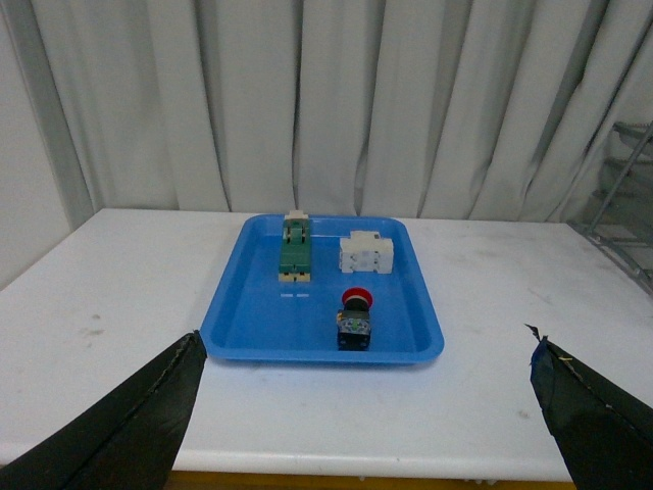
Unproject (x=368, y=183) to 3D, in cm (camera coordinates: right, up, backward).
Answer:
(7.4, 11.8, -70.8)

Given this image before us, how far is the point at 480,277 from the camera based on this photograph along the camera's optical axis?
595 mm

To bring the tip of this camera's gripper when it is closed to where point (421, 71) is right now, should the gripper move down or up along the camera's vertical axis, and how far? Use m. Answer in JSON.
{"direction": "up", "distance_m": 0.284}

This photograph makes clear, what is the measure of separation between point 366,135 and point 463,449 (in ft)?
1.57

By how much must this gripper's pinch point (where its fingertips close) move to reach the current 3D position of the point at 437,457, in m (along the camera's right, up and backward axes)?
(0.088, -0.159, -0.251)

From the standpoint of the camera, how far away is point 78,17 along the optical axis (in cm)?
56.6

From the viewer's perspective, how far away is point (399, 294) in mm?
552

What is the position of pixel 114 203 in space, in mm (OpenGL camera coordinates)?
(-389, 87, -745)

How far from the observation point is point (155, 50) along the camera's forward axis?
58.2cm

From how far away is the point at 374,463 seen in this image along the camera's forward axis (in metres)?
0.35

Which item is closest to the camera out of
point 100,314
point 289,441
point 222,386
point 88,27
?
point 289,441

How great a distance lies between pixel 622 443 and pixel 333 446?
0.32 metres

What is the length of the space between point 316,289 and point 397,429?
229 millimetres

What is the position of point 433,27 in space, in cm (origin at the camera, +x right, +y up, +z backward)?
(14.9, 31.1, -56.2)

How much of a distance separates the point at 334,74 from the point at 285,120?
0.10 metres

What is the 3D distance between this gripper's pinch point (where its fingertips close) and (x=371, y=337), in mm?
389

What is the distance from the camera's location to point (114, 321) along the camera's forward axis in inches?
19.56

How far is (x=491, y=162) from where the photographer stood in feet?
2.25

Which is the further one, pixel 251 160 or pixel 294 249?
pixel 251 160

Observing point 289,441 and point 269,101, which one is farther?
point 269,101

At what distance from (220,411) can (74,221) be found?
491mm

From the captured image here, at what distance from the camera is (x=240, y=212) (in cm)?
75.1

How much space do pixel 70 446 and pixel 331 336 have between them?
0.42 m

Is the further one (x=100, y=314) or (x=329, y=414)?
(x=100, y=314)

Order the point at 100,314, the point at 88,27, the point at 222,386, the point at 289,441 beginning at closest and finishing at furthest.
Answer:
1. the point at 289,441
2. the point at 222,386
3. the point at 100,314
4. the point at 88,27

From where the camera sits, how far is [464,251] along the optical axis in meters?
0.66

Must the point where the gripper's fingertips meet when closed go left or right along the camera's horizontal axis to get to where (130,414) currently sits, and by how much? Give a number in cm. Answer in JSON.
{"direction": "left", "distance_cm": 4.3}
